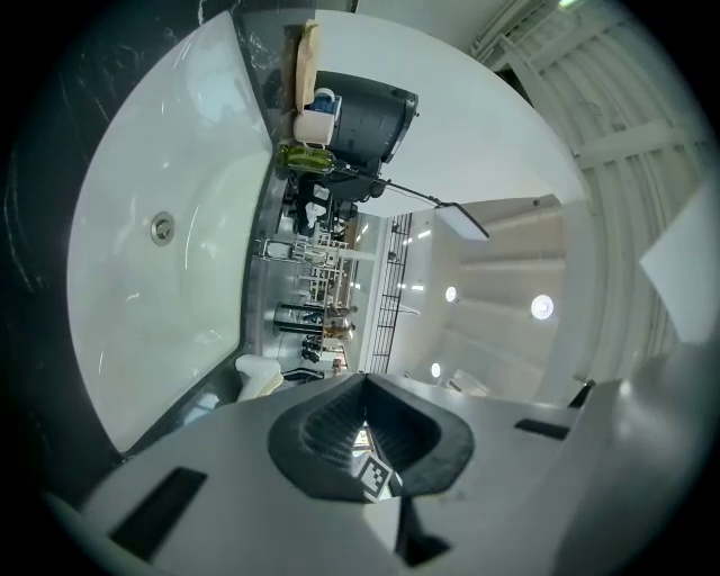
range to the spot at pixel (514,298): 4.21 m
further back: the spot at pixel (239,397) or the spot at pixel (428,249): the spot at pixel (428,249)
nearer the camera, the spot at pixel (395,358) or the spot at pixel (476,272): the spot at pixel (476,272)
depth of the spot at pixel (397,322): 6.94 m
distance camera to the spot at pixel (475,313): 5.56 m
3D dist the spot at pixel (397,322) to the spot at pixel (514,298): 4.35 m
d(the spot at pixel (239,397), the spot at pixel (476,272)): 7.16 m
